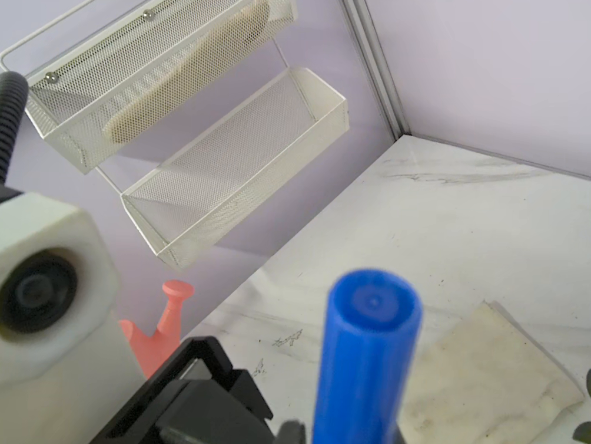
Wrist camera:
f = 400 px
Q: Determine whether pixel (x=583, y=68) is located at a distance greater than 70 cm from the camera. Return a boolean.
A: False
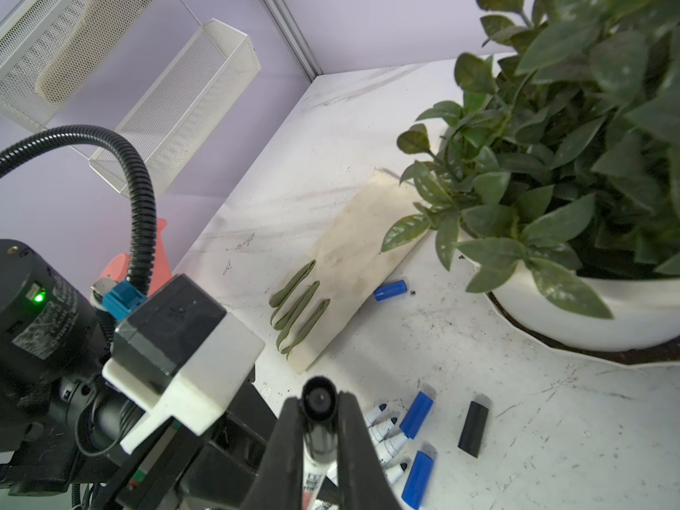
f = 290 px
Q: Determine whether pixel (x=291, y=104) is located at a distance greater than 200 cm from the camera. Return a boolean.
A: False
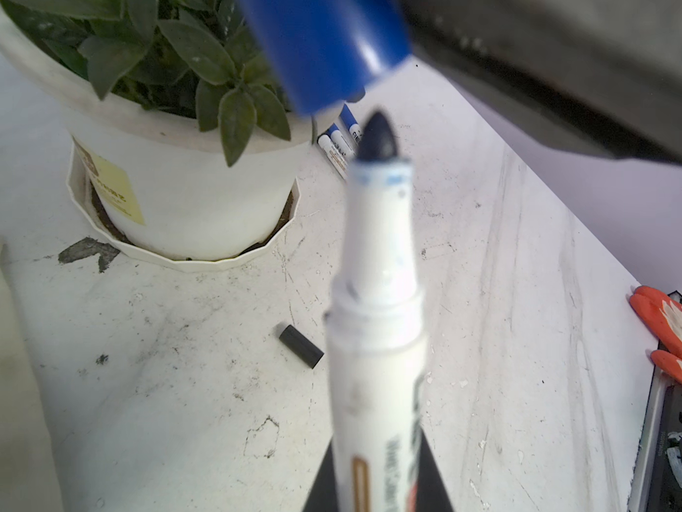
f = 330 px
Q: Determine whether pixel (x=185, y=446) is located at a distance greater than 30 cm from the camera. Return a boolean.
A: False
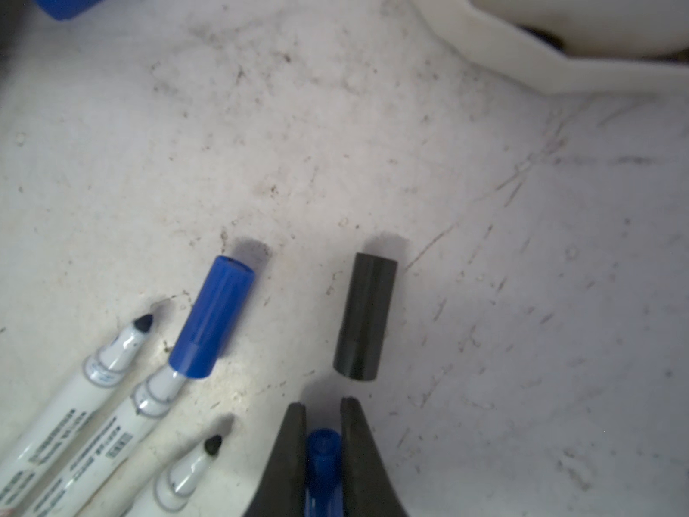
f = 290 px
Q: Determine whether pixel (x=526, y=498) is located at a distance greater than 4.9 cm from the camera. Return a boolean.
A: True
